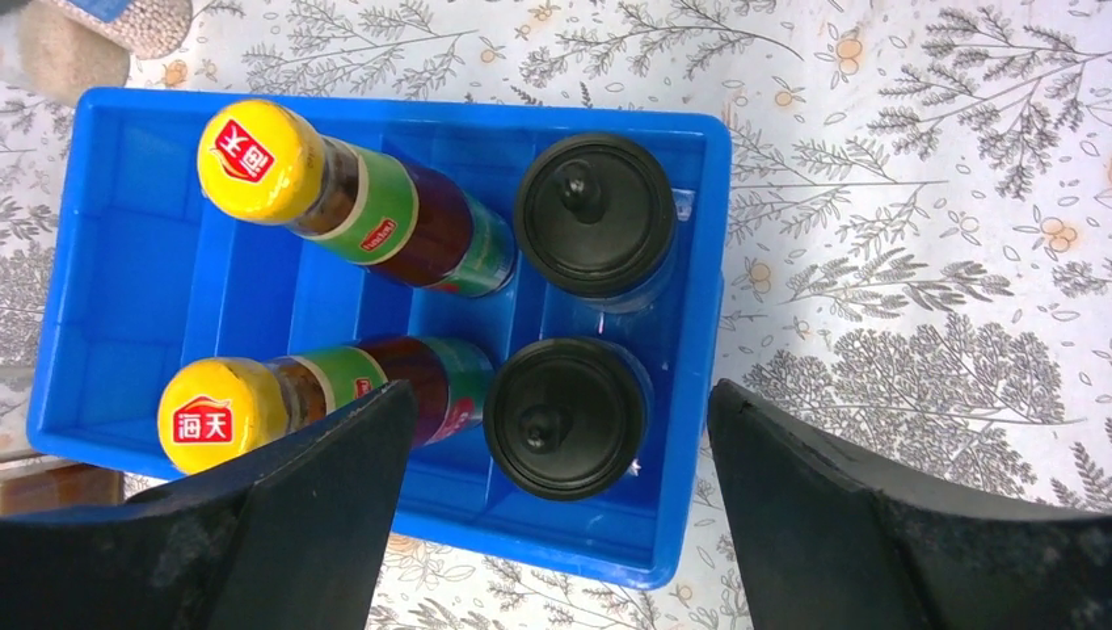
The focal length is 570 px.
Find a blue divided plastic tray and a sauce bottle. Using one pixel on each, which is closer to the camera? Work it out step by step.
Blue divided plastic tray: at (182, 285), depth ~ 37.2 cm
Sauce bottle: at (365, 204), depth ~ 18.2 cm
Compare the depths: 18.2 < 37.2
Closer: sauce bottle
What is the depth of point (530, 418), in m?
0.177
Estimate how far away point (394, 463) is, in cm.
13.2
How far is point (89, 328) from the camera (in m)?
0.317
